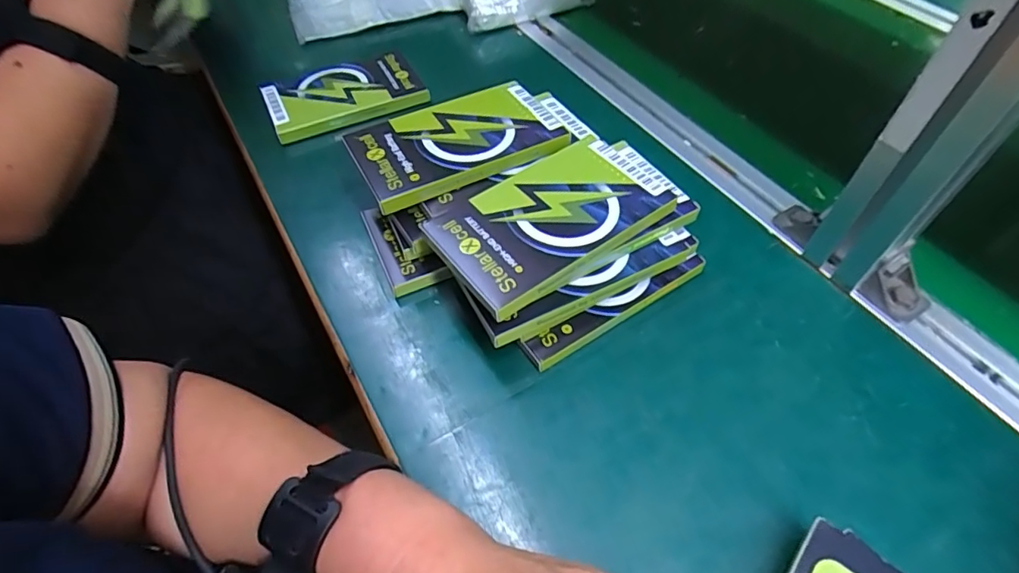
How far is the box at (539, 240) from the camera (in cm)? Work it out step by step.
Opposite edges: (463, 281), (650, 171)
Physical size ≈ 12.9 cm
Apparent size = √((650 - 463)² + (281 - 171)²) = 217 px
Focal length ≈ 530 px
Depth = focal length × physical size / apparent size = 530 × 12.9 / 217 = 31.5 cm
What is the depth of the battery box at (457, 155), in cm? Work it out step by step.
Opposite edges: (362, 176), (543, 108)
Physical size ≈ 12.9 cm
Apparent size = √((543 - 362)² + (176 - 108)²) = 193 px
Depth = focal length × physical size / apparent size = 530 × 12.9 / 193 = 35.4 cm
